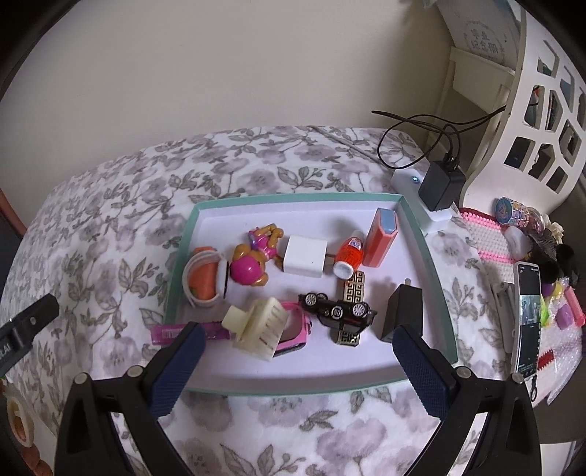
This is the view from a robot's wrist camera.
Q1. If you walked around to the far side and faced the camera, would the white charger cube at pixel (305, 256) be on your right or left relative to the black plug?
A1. Right

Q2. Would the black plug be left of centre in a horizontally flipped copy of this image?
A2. Yes

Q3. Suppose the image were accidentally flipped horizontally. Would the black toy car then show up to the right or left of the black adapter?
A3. Right

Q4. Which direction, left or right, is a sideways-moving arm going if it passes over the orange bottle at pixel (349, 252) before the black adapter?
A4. Right

